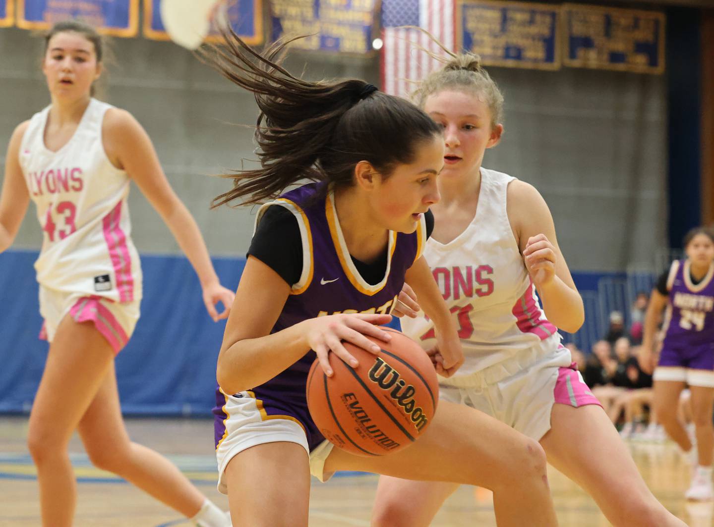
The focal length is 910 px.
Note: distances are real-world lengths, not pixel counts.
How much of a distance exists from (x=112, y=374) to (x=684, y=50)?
1342 cm

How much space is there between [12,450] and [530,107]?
9.45m

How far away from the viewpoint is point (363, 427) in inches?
81.4

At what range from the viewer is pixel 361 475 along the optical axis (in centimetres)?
696

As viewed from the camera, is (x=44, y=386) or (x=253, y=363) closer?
(x=253, y=363)

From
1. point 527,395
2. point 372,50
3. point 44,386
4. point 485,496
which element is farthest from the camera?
point 372,50

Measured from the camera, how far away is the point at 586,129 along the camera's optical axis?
46.9 ft

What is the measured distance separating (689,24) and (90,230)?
13.5m

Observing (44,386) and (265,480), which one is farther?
(44,386)

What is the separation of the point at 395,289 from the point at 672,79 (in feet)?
45.2

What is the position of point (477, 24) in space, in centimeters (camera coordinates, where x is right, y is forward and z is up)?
(178, 1348, 355)

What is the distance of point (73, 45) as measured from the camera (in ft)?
12.0

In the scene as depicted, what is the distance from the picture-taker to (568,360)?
288cm

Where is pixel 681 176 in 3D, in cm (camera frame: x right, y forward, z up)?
(532, 1489, 144)

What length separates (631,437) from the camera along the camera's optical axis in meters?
10.3

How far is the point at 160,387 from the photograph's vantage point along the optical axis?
11.8 meters

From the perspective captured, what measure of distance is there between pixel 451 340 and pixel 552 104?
12.2 m

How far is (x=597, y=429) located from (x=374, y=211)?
0.93m

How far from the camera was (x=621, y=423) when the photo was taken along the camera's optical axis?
11125 mm

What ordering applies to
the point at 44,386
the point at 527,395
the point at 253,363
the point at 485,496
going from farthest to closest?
1. the point at 485,496
2. the point at 44,386
3. the point at 527,395
4. the point at 253,363

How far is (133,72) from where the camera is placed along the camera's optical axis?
12547 millimetres

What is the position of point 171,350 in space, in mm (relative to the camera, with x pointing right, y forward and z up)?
(-2405, 11789, -1136)

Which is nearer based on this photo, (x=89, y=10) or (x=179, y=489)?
(x=179, y=489)
